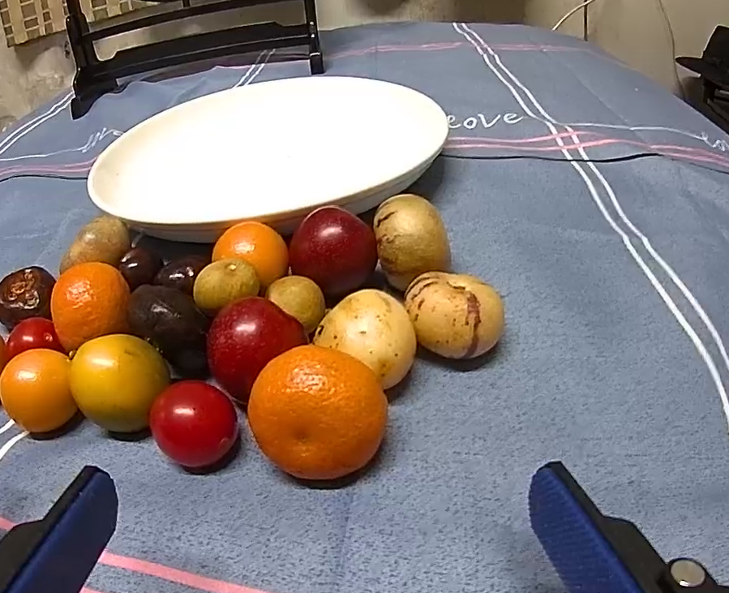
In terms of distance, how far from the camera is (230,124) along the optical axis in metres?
0.414

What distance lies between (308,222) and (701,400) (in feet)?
0.629

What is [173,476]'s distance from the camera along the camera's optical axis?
16.2 centimetres

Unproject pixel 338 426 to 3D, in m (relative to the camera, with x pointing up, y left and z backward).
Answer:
(-0.038, 0.007, -0.145)

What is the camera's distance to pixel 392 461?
0.164 metres

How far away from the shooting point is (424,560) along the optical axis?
5.13 inches

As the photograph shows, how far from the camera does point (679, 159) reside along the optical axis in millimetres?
334

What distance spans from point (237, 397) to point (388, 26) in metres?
0.755

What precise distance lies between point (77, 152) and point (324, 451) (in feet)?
1.490

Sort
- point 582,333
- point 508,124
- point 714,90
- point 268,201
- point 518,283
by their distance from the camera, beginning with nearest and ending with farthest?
1. point 582,333
2. point 518,283
3. point 268,201
4. point 508,124
5. point 714,90

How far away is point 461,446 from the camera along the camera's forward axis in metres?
0.167

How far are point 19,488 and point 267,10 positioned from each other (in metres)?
1.308

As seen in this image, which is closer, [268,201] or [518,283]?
[518,283]

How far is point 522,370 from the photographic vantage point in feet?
0.643

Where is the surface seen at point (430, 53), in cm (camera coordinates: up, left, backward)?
(31.4, -9.0, -58.9)

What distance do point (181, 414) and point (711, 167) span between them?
417 mm

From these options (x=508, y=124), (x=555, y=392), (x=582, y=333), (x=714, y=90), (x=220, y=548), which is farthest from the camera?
(x=714, y=90)

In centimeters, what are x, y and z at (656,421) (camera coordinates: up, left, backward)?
(-4.6, -11.4, -16.5)

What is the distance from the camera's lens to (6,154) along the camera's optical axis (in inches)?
18.61

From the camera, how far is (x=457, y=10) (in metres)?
1.145

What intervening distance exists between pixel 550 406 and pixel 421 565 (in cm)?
8.2

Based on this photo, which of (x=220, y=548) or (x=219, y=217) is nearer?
(x=220, y=548)

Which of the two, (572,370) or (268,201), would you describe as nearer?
(572,370)
